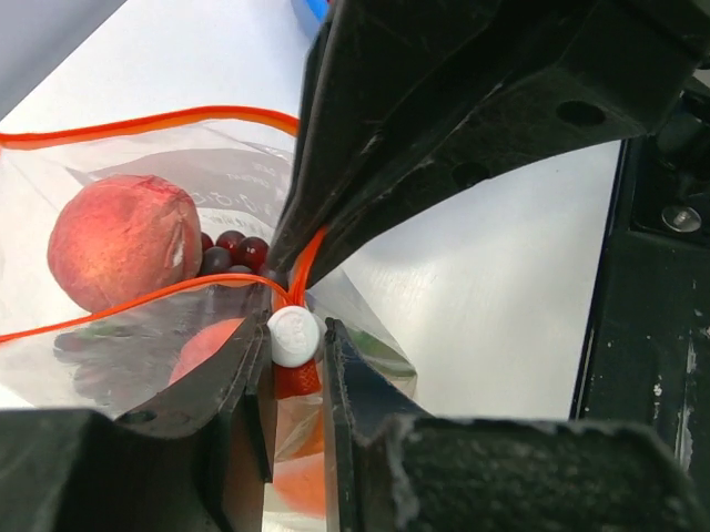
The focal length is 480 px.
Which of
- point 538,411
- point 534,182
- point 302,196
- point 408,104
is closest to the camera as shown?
point 408,104

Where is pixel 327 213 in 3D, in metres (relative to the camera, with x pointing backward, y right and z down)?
(-0.137, -0.008, -0.015)

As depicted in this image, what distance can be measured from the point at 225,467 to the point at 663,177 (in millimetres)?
510

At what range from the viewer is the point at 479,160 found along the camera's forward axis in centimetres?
11.1

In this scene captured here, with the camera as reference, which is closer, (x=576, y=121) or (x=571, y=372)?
(x=576, y=121)

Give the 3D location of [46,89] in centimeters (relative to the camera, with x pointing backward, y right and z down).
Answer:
(-60.5, -41.1, -23.5)

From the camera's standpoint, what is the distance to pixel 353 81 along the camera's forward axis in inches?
3.96

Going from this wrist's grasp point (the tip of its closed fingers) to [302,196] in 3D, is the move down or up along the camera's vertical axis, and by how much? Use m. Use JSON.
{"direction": "up", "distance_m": 0.037}

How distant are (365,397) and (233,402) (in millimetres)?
23

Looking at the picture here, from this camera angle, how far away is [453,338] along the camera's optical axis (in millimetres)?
397

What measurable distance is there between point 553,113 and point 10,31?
2.510ft

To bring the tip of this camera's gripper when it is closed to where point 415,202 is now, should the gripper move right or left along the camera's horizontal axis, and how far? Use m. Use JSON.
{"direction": "right", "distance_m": 0.033}

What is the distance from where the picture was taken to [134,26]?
669mm

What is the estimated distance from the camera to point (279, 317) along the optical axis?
124 mm

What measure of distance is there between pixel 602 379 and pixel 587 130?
1.096ft

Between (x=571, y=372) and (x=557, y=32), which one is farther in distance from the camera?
(x=571, y=372)

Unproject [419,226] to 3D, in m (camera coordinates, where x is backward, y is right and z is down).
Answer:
(-0.457, 0.059, -0.037)

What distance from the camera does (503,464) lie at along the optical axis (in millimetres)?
32

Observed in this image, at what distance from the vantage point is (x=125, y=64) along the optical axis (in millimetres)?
621

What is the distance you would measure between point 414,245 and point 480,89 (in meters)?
0.352

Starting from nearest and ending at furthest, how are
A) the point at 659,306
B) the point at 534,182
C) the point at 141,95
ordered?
the point at 659,306 → the point at 534,182 → the point at 141,95

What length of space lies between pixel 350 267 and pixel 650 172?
29.5 centimetres

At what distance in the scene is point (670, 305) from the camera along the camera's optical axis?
0.402 m

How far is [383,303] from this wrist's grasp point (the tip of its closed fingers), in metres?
0.271

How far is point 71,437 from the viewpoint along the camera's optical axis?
0.032m

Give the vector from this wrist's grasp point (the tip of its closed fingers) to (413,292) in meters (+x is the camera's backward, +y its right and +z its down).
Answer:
(-0.272, 0.066, 0.004)

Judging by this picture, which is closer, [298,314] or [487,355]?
[298,314]
